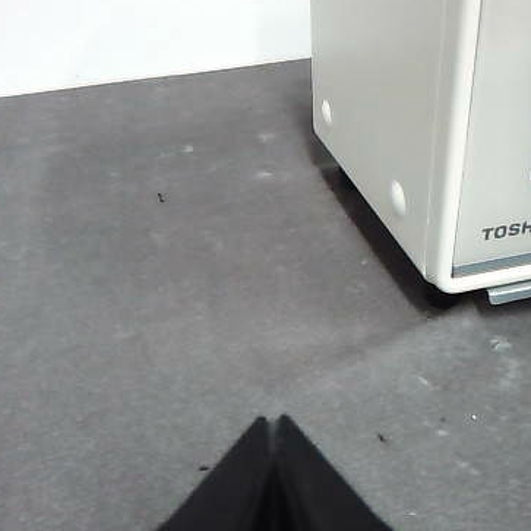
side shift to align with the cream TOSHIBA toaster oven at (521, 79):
right: 9.4 cm
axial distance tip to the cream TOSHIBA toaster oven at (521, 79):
16.1 cm
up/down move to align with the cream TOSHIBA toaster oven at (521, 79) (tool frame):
up: 5.1 cm
